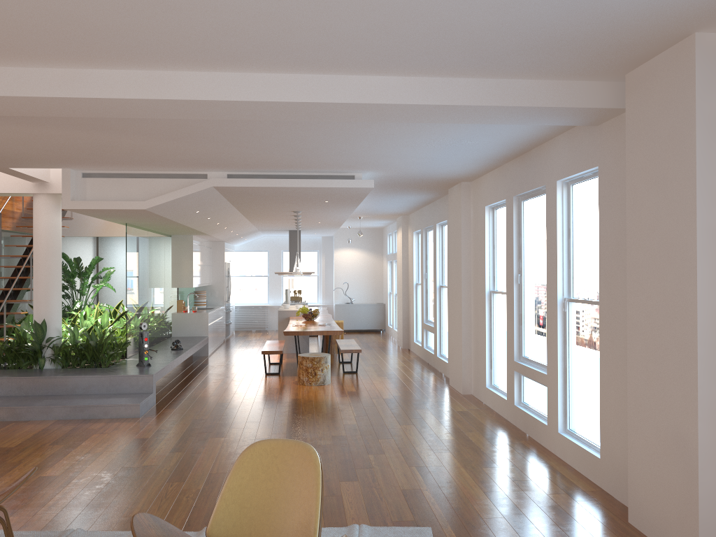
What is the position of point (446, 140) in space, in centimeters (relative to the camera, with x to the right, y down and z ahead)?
(77, -111, 536)

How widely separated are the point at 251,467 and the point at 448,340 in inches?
252

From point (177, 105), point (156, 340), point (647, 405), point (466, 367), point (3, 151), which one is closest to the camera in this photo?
point (647, 405)

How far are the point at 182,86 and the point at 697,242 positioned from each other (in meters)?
3.04

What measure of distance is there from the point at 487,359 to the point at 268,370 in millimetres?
3989

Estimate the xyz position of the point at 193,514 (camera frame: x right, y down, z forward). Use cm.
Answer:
(-107, 160, 402)

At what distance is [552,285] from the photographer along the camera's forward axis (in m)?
5.34

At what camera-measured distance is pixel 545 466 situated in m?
4.99

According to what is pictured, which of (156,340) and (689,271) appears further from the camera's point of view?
(156,340)

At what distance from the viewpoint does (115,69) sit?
147 inches

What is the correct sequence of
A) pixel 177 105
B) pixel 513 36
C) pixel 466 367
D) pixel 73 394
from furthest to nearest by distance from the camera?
pixel 466 367 > pixel 73 394 > pixel 177 105 > pixel 513 36

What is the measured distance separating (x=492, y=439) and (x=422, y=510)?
190 centimetres

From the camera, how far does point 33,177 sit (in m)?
7.40

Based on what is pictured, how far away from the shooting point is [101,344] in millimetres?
7853

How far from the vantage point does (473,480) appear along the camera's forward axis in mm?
4648

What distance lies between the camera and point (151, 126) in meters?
4.83

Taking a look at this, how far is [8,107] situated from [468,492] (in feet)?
13.1

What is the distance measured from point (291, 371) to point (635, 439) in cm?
662

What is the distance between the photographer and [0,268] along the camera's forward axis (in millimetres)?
10056

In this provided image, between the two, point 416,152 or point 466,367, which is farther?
point 466,367

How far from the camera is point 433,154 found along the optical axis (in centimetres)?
600

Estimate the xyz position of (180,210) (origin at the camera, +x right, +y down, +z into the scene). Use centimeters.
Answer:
(-222, -72, 773)

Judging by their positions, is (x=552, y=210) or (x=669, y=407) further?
(x=552, y=210)
